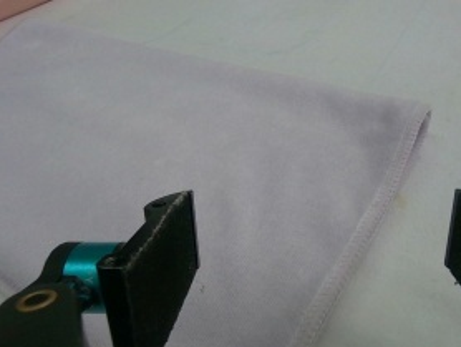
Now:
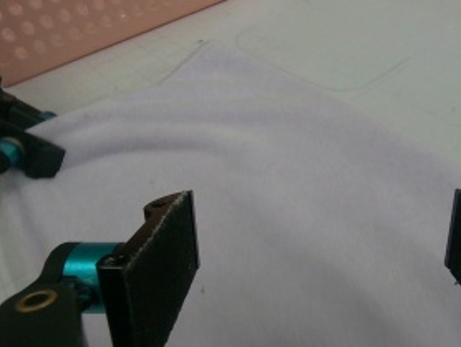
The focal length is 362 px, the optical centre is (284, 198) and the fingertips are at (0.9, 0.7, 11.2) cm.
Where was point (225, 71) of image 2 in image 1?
[44, 38]
